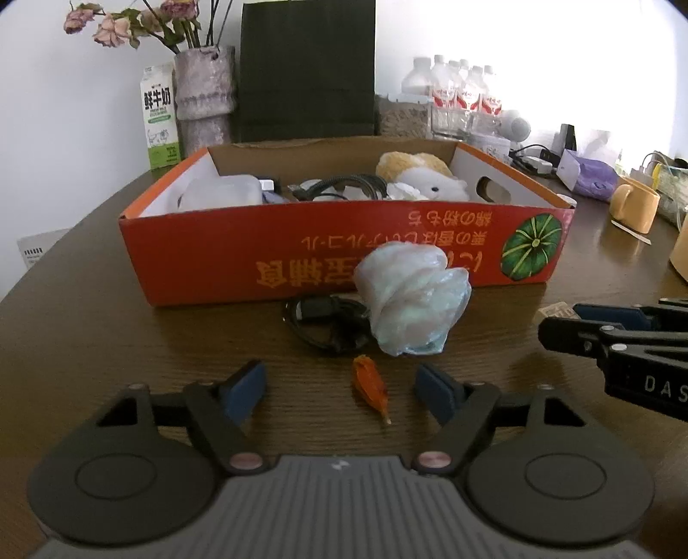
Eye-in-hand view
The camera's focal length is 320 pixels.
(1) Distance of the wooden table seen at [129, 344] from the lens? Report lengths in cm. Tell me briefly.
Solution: About 17.9 cm from the camera.
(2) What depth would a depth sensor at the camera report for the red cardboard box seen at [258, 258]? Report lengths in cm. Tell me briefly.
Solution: Roughly 19.1 cm from the viewpoint.
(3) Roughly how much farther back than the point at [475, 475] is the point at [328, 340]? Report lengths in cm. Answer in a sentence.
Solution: My estimate is 13.0 cm.
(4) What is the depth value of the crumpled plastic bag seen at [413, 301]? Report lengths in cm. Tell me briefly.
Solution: About 15.6 cm from the camera.
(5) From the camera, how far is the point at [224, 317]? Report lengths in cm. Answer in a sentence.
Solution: It's 20.4 cm away.
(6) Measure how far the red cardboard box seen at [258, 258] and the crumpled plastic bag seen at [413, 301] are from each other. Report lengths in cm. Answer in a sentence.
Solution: I'd say 9.6 cm.
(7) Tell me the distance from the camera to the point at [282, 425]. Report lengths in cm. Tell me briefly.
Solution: 14.3 cm from the camera.
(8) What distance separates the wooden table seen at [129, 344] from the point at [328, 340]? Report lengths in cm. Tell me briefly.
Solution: Just about 13.5 cm.
